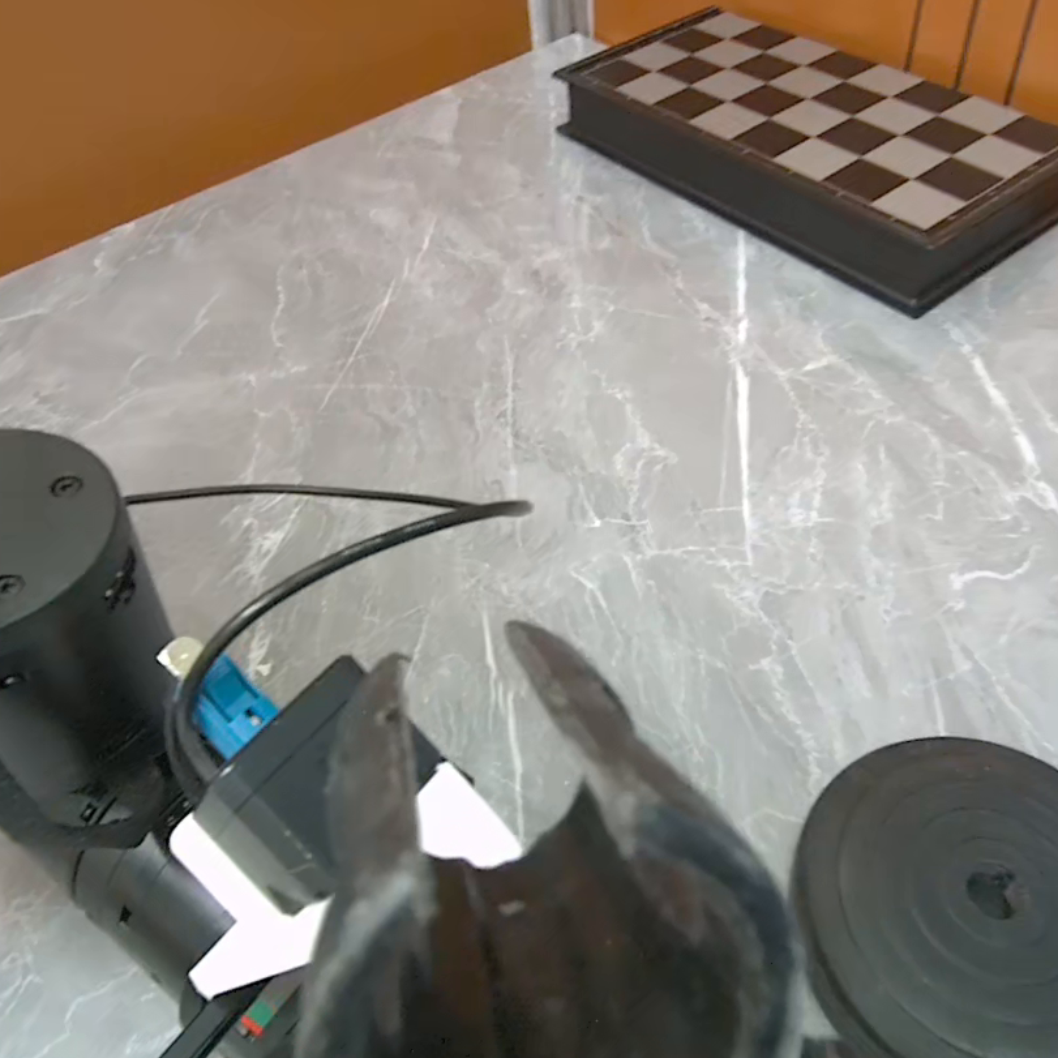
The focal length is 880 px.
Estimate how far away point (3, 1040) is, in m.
0.275
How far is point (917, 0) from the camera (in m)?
0.556
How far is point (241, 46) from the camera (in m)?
0.639
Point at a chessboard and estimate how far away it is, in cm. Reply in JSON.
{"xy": [886, 172], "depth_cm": 49.3}
